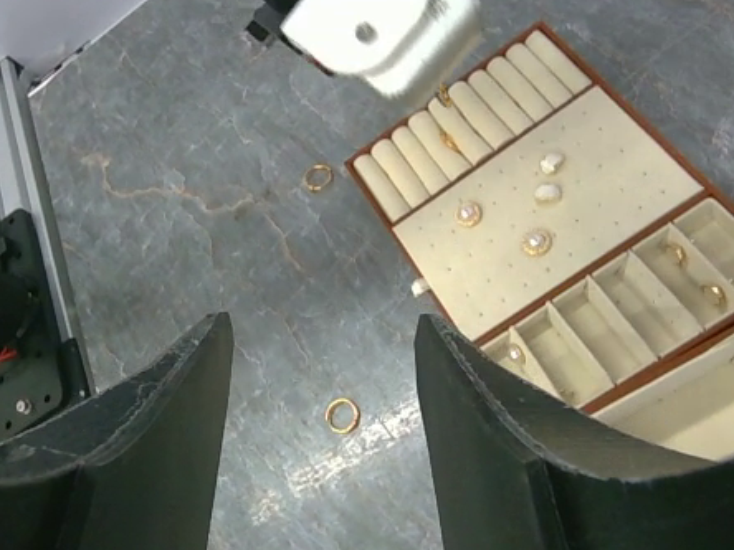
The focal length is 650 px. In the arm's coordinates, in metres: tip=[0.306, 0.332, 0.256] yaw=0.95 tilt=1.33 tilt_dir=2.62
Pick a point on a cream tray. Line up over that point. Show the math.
Cream tray: at (556, 227)
Where the gripper would land: (496, 454)
Offset right in the image ≈ 0.051 m
Offset up in the image ≈ 0.115 m
Image right, in the arm's axes = (cos(yaw), sin(yaw)) = (cos(0.95), sin(0.95)) = (0.582, 0.813)
Image up, in the arm's axes = (-sin(yaw), cos(yaw)) = (-0.813, 0.582)
Move = offset right · image right + offset up · image up = 0.051 · (0.582, 0.813) + 0.115 · (-0.813, 0.582) = (-0.064, 0.108) m
New position = tip + move = (0.306, 0.332) + (-0.064, 0.108) = (0.242, 0.440) m
Distance to move = √((-0.064)² + 0.108²) = 0.126 m
Lined up already (within 0.02 m)? 0.126 ≥ 0.02, so no
